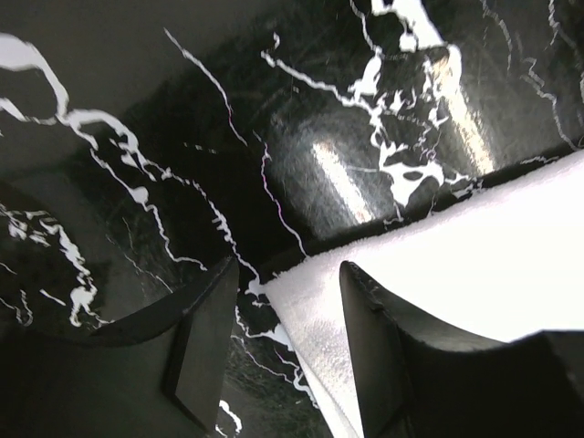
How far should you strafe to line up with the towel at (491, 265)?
4.0 inches right.

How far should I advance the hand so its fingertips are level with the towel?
Roughly 0.7 inches.

